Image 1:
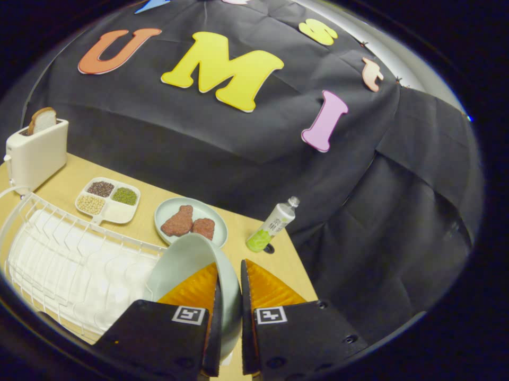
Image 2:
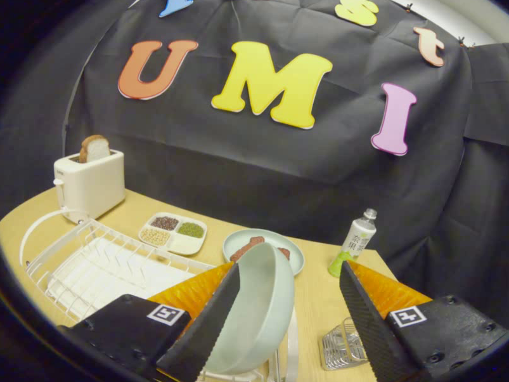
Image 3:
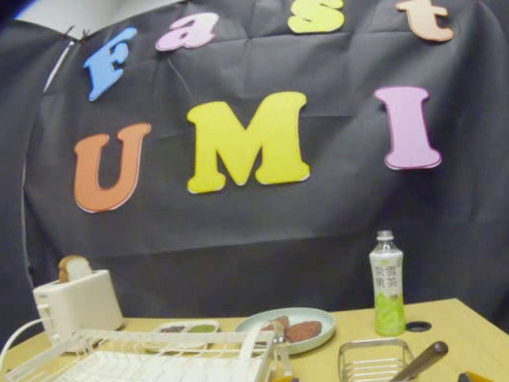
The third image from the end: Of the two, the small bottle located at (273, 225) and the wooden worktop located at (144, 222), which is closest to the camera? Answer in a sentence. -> Of the small bottle located at (273, 225) and the wooden worktop located at (144, 222), nearest the camera position is the wooden worktop.
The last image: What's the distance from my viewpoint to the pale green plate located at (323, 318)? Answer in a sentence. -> The z-distance from the camera to the pale green plate located at (323, 318) is 22.0 inches.
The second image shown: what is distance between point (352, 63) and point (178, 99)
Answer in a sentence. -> Point (178, 99) lies at a distance from point (352, 63) of about 24.7 inches.
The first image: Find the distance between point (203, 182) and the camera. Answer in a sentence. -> The camera sees point (203, 182) at a depth of 24.3 inches.
